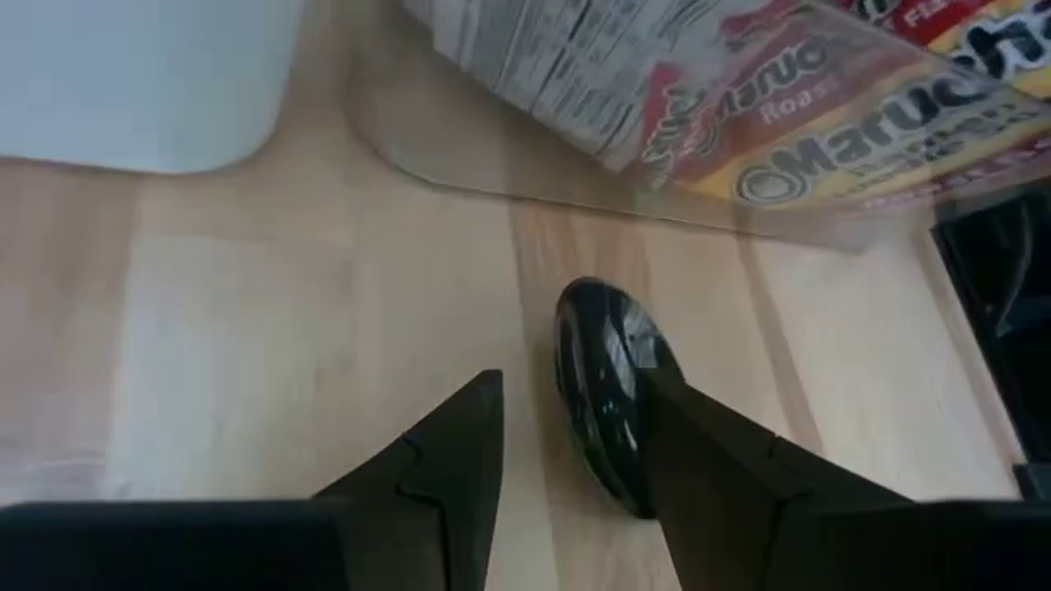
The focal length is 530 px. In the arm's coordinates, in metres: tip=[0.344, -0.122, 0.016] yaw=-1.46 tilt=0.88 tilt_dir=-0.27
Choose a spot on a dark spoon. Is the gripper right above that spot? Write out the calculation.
Dark spoon: pixel (600, 394)
Where the gripper would land: (556, 405)
Gap right in the image ~ 0.007 m
Gap up in the image ~ 0.001 m
Image right, in the arm's axes = (cos(yaw), sin(yaw)) = (cos(-1.46), sin(-1.46)) = (0.111, -0.994)
Image up, in the arm's axes = (-sin(yaw), cos(yaw)) = (0.994, 0.111)
Move = gap right * image right + gap up * image up = 0.007 * (0.111, -0.994) + 0.001 * (0.994, 0.111) = (0.002, -0.007) m
New position = tip + move = (0.344, -0.122) + (0.002, -0.007) = (0.346, -0.129) m
Length of the move = sqrt(0.002**2 + (-0.007)**2) = 0.007 m
Lined up (within 0.02 m)? 0.007 < 0.02, so yes
